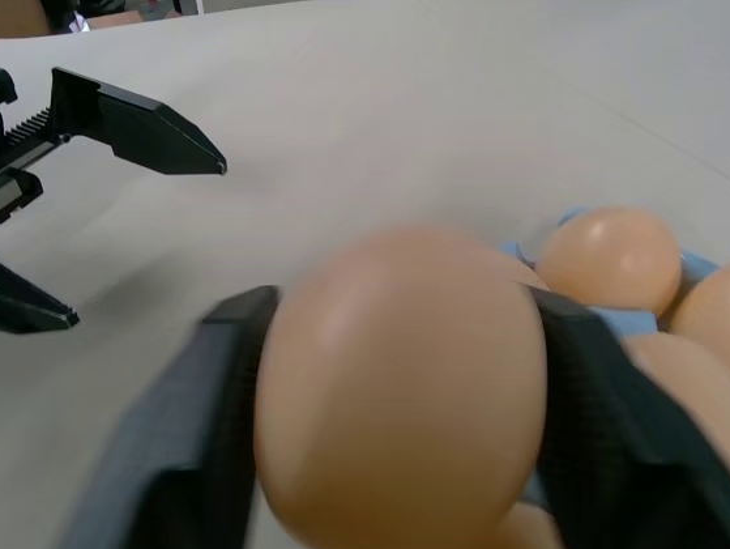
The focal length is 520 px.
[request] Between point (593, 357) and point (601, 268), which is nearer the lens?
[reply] Point (593, 357) is nearer.
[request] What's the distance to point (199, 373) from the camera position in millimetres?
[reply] About 68 millimetres.
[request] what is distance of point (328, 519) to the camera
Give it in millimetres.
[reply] Estimated at 66 millimetres.
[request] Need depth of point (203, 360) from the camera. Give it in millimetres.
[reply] I'd estimate 70 millimetres.
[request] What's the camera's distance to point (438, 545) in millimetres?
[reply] Approximately 67 millimetres.
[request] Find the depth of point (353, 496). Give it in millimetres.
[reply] It's roughly 65 millimetres from the lens.
